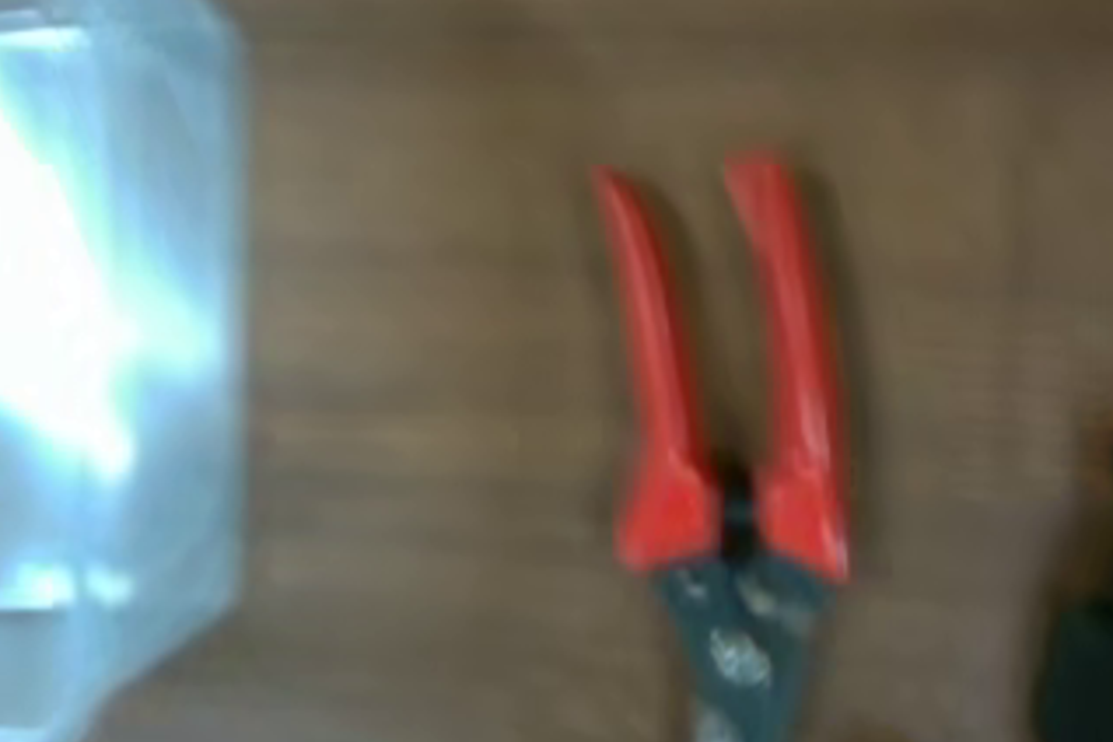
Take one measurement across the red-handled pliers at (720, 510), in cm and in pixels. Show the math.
True size ≈ 4.9 cm
Endpoints: (622, 516), (842, 503)
Size in pixels = √((842 − 622)² + (516 − 503)²) = 220 px
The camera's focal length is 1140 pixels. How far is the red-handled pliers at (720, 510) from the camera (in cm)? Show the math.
Distance = focal length × true size / size in pixels = 1140 × 4.9 / 220 = 25.4 cm
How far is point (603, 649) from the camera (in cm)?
27.1
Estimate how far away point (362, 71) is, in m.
0.300
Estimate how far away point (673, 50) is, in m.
0.287
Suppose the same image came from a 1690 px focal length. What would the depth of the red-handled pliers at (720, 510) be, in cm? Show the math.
Distance = focal length × true size / size in pixels = 1690 × 4.9 / 220 = 37.6 cm
